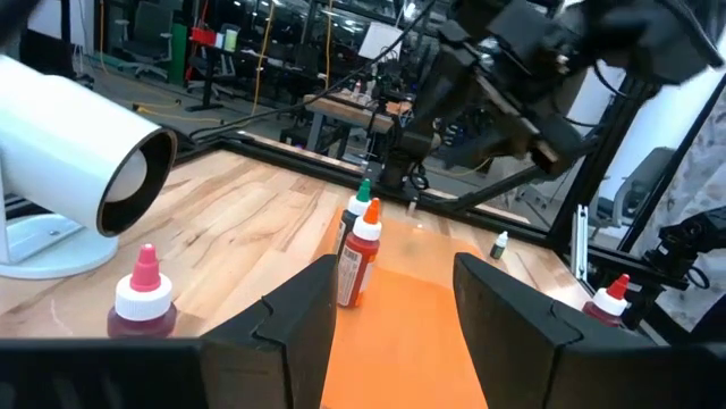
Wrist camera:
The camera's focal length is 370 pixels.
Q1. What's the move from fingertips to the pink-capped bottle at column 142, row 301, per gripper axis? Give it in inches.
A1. 5.2 inches to the left, then 2.4 inches down, then 2.8 inches forward.

